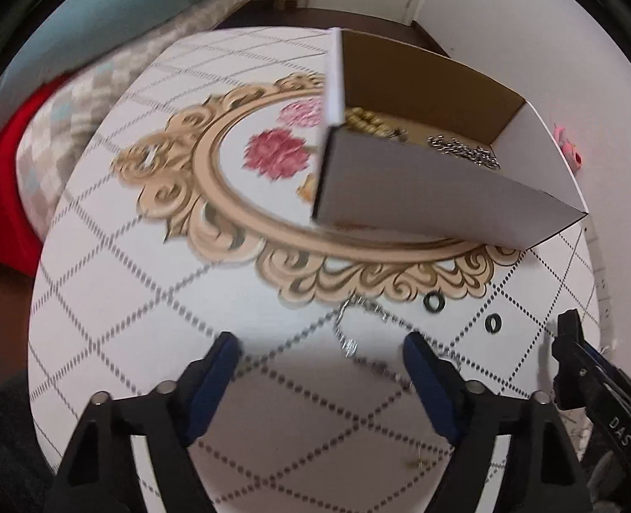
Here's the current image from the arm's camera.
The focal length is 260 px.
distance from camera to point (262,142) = 16.4 centimeters.
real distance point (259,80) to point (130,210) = 15.8 centimeters.
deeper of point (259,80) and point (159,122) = Point (259,80).
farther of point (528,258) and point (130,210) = Point (528,258).
